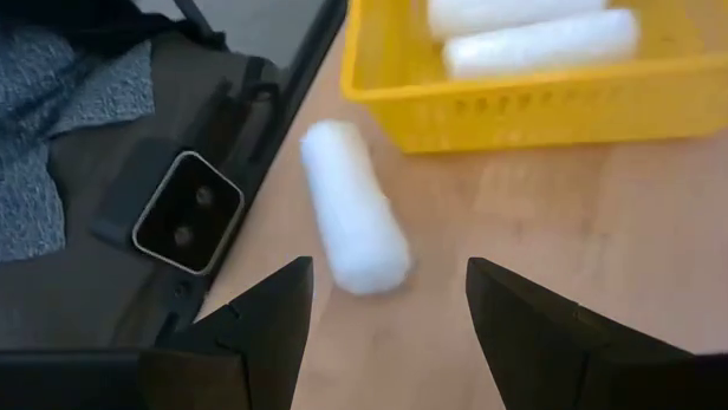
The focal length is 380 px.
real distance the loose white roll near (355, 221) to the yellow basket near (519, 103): 74 mm.
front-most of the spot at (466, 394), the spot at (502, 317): The spot at (502, 317).
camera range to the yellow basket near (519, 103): 136 mm.
